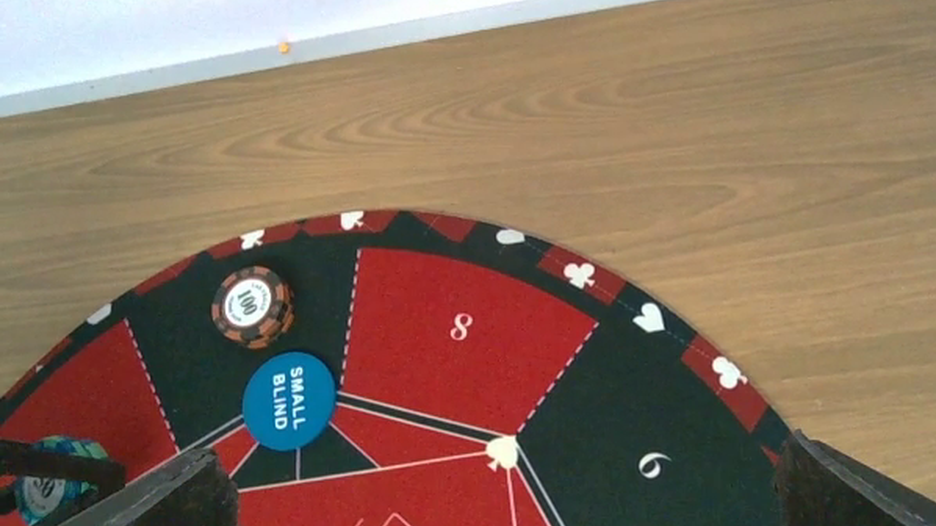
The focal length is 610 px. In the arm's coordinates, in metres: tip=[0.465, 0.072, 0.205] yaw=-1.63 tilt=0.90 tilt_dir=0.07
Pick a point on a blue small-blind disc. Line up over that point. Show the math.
Blue small-blind disc: pixel (290, 393)
Spot straight below the gripper: (577, 523)
Gap right in the image ≈ -0.139 m
Gap up in the image ≈ 0.061 m
Image right, in the arm's axes = (cos(yaw), sin(yaw)) = (cos(-1.63), sin(-1.63)) = (-0.059, -0.998)
Image up, in the arm's axes = (-sin(yaw), cos(yaw)) = (0.998, -0.059)
Move = gap right × image right + gap up × image up = -0.139 × (-0.059, -0.998) + 0.061 × (0.998, -0.059) = (0.069, 0.135) m
Target = tip + move = (0.465, 0.072) + (0.069, 0.135) = (0.534, 0.207) m
Length of the move = √(0.069² + 0.135²) = 0.152 m
Already lined up (within 0.02 m)? 0.152 ≥ 0.02, so no
